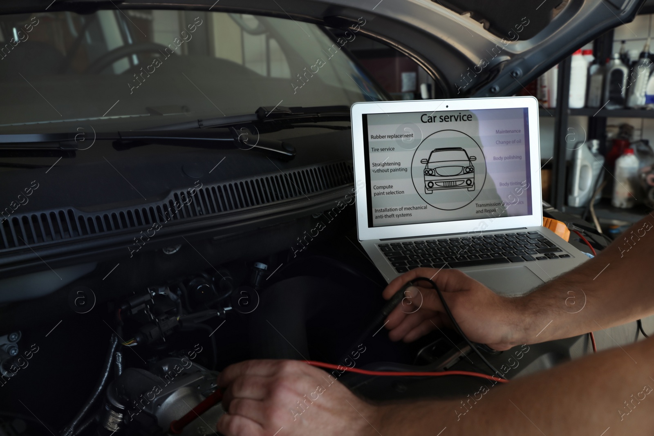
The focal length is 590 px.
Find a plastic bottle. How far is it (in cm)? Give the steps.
Location: (585, 173)
Edge pixels: (576, 206), (593, 139)
Apparent span = sqrt((593 - 576)**2 + (206 - 139)**2) = 69 px
Actual span ~ 26.6 cm
Distance from the camera = focal length * actual span / apparent span = 590 * 26.6 / 69 = 227.4 cm
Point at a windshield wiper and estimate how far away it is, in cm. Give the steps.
Location: (268, 119)
Edge pixels: (144, 128), (348, 111)
Apparent span = sqrt((348 - 144)**2 + (128 - 111)**2) = 205 px
Actual span ~ 35.7 cm
Distance from the camera = focal length * actual span / apparent span = 590 * 35.7 / 205 = 102.7 cm
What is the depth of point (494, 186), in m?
1.044
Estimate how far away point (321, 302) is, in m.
0.867
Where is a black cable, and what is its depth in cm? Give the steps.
Location: (458, 327)
Edge pixels: (421, 277), (505, 379)
Apparent span = sqrt((505 - 421)**2 + (379 - 277)**2) = 132 px
Actual span ~ 16.8 cm
Distance from the camera = focal length * actual span / apparent span = 590 * 16.8 / 132 = 75.1 cm
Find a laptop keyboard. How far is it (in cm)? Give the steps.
Location: (471, 251)
Edge pixels: (385, 255), (570, 255)
Apparent span = 570 - 385 = 185 px
Actual span ~ 30.4 cm
Distance from the camera = focal length * actual span / apparent span = 590 * 30.4 / 185 = 97.0 cm
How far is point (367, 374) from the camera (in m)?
0.703
